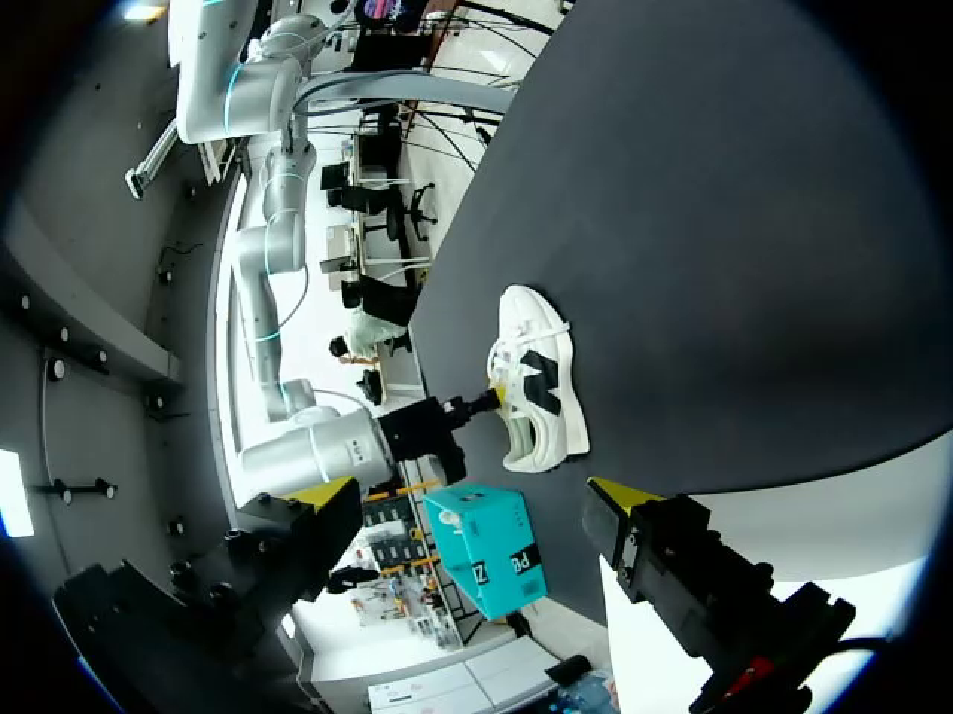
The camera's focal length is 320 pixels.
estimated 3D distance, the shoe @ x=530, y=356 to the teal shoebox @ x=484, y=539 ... 0.414m
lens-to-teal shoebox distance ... 0.593m
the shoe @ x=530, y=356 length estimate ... 0.275m
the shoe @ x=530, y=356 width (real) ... 0.116m
